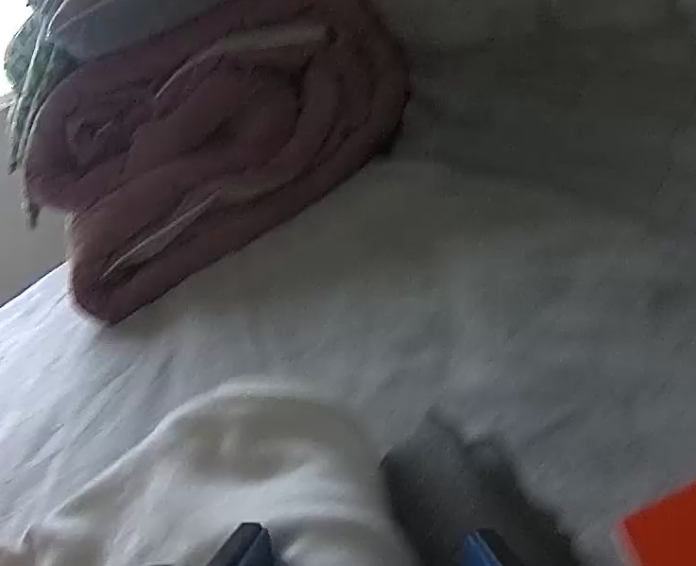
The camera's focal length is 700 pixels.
1. Depth to the spot at 634,202, please.
40.8 cm
2. What's the z-distance of the spot at 42,322 from the camera?
104.9 cm
3. Range to the spot at 184,207?
84.0 cm
4. Determine the distance from the spot at 136,179 to the spot at 184,207.
7.3 cm
5. Give the depth of the spot at 270,93 relative to the camera.
86.0 cm
6. What's the range from the camera to the spot at 143,141?
83.5 cm
